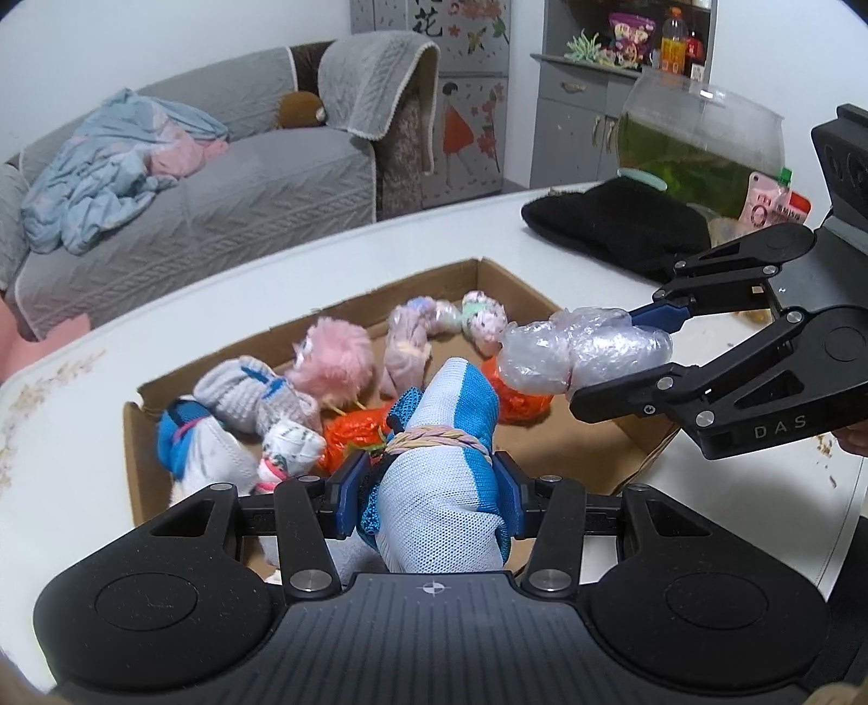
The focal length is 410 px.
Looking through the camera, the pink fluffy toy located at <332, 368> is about 26 cm away.
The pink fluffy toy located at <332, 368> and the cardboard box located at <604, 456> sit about 19 cm from each other.
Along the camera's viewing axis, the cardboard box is 26 cm out.
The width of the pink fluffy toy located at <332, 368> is 5 cm.
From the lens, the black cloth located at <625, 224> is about 42 cm away.
